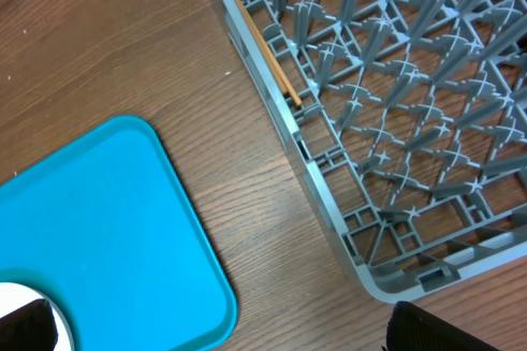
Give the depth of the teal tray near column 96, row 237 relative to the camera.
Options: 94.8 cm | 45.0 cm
45.0 cm

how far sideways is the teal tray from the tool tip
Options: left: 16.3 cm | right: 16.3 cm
left: 16.3 cm

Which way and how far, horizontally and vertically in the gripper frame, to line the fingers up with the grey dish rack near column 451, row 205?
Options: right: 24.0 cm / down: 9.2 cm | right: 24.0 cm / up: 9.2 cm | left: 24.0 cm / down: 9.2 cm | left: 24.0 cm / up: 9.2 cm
right: 24.0 cm / down: 9.2 cm

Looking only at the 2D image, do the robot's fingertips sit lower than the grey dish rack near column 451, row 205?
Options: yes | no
yes

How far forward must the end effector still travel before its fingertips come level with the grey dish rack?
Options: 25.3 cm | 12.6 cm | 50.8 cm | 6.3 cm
25.3 cm

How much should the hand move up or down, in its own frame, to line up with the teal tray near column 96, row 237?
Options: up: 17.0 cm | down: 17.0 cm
down: 17.0 cm

